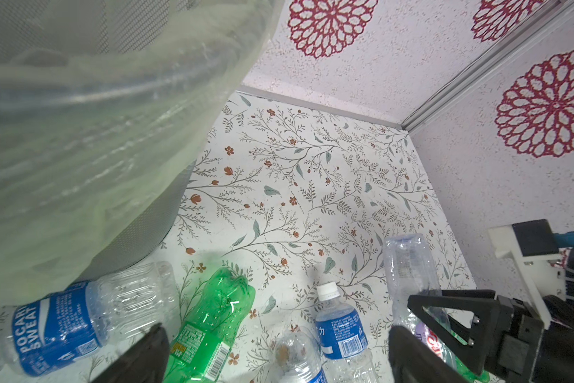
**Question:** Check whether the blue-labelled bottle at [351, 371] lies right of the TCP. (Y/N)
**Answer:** Y

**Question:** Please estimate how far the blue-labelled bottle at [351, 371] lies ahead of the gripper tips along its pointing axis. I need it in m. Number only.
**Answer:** 0.110

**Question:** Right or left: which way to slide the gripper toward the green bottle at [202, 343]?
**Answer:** left

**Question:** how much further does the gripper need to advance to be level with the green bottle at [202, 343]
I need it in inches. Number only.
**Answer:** 3.4

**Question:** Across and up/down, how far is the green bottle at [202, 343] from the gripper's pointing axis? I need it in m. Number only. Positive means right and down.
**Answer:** -0.082, 0.131

